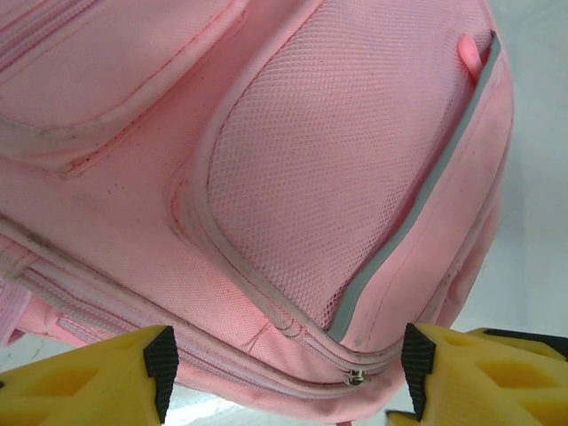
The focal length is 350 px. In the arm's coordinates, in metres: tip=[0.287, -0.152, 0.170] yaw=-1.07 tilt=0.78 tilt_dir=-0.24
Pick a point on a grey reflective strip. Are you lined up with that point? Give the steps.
Grey reflective strip: pixel (343, 315)
Spot straight below the gripper: (220, 314)
Error right in the picture ≈ 0.045 m
Error up in the picture ≈ -0.002 m
Picture right, in the arm's axes = (cos(yaw), sin(yaw)) = (cos(-1.07), sin(-1.07)) = (0.480, -0.877)
Picture up, in the arm's axes = (-sin(yaw), cos(yaw)) = (0.877, 0.480)
Move = error right · picture right + error up · picture up = 0.045 · (0.480, -0.877) + (-0.002) · (0.877, 0.480) = (0.020, -0.040) m
New position = tip + move = (0.287, -0.152) + (0.020, -0.040) = (0.307, -0.192) m
Distance to move = √(0.020² + (-0.040)²) = 0.045 m
Lined up (within 0.02 m)? 0.045 ≥ 0.02, so no
